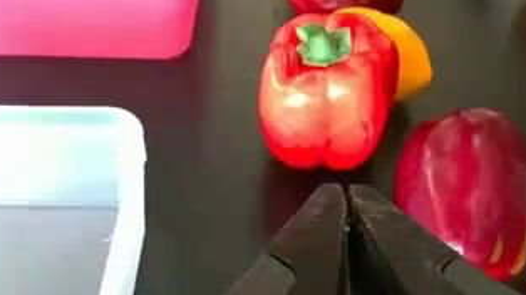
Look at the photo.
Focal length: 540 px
Out of the red pepper at column 327, row 91 and the spot at column 480, row 34, the one further from the camera is the spot at column 480, row 34.
Out of the spot at column 377, row 181 and the spot at column 158, row 86, the one further from the camera is the spot at column 158, row 86.
Out of the spot at column 197, row 210 and the spot at column 456, row 225, the one further from the camera is the spot at column 197, row 210.
